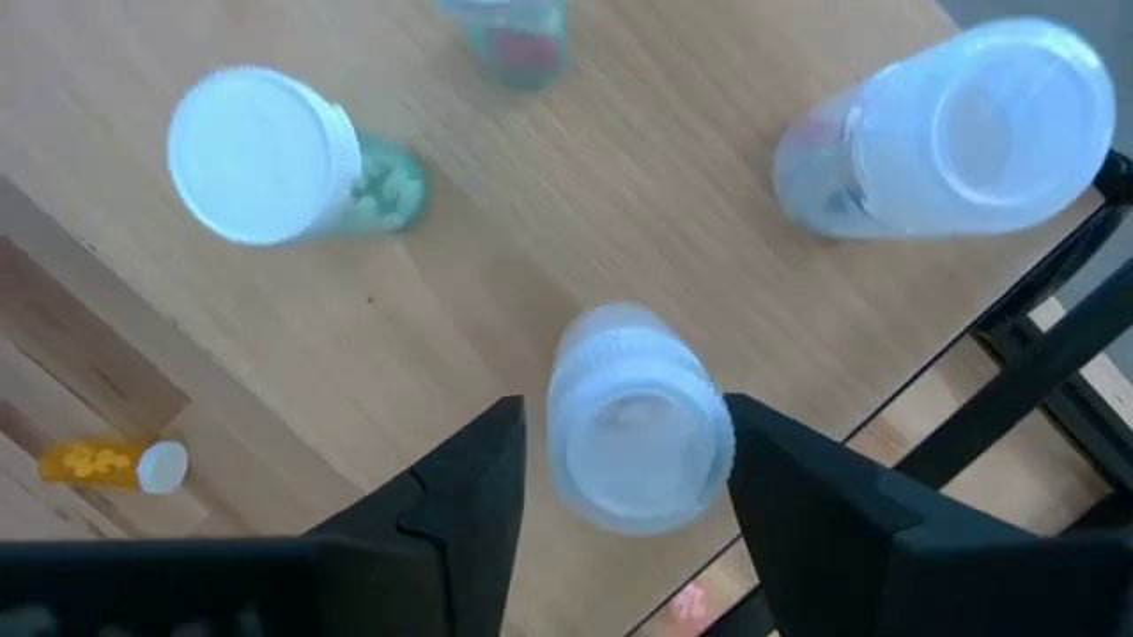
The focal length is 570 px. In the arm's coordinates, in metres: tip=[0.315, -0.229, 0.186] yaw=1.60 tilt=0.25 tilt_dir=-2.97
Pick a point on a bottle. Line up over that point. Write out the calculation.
Bottle: pixel (958, 147)
Spot straight below the gripper: (632, 415)
Gap right in the image ≈ 0.049 m
Gap up in the image ≈ 0.047 m
Image right, in the arm's axes = (cos(yaw), sin(yaw)) = (cos(1.60), sin(1.60)) = (-0.029, 1.000)
Image up, in the arm's axes = (-sin(yaw), cos(yaw)) = (-1.000, -0.029)
Move = gap right * image right + gap up * image up = 0.049 * (-0.029, 1.000) + 0.047 * (-1.000, -0.029) = (-0.048, 0.048) m
Goal = tip + move = (0.315, -0.229) + (-0.048, 0.048) = (0.267, -0.181) m
Length of the move = sqrt((-0.048)^2 + 0.048^2) = 0.068 m
Lined up before moving (within 0.02 m)? 0.068 >= 0.02, so no
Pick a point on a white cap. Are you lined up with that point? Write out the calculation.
White cap: pixel (266, 153)
Spot straight below the gripper: (632, 415)
Gap right in the image ≈ -0.057 m
Gap up in the image ≈ 0.045 m
Image right, in the arm's axes = (cos(yaw), sin(yaw)) = (cos(1.60), sin(1.60)) = (-0.029, 1.000)
Image up, in the arm's axes = (-sin(yaw), cos(yaw)) = (-1.000, -0.029)
Move = gap right * image right + gap up * image up = -0.057 * (-0.029, 1.000) + 0.045 * (-1.000, -0.029) = (-0.043, -0.058) m
Goal = tip + move = (0.315, -0.229) + (-0.043, -0.058) = (0.272, -0.287) m
Length of the move = sqrt((-0.043)^2 + (-0.058)^2) = 0.072 m
Lined up (within 0.02 m)? 0.072 >= 0.02, so no
